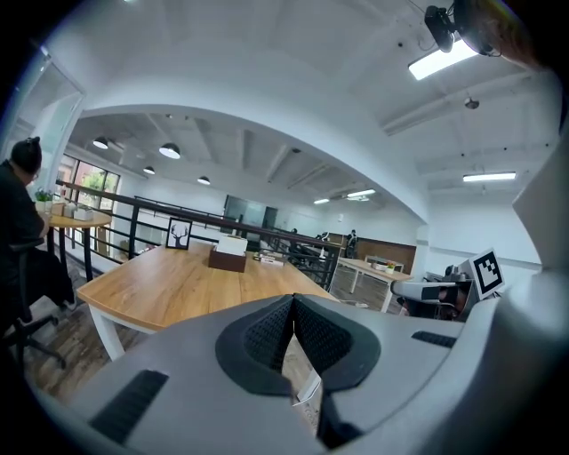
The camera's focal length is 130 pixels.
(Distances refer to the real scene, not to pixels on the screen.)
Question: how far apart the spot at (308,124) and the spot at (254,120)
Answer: About 714 mm.

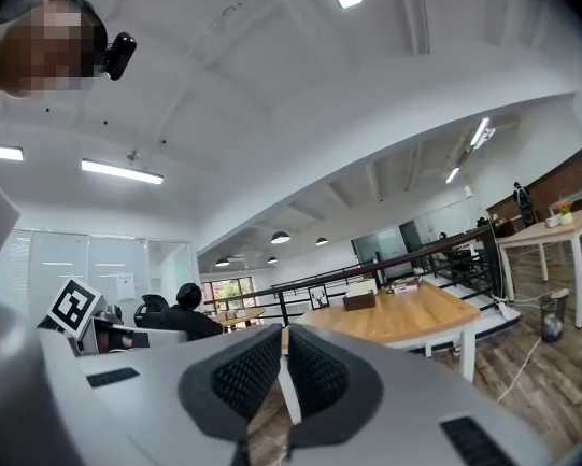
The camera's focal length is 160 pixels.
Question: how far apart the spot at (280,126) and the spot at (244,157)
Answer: About 885 mm.

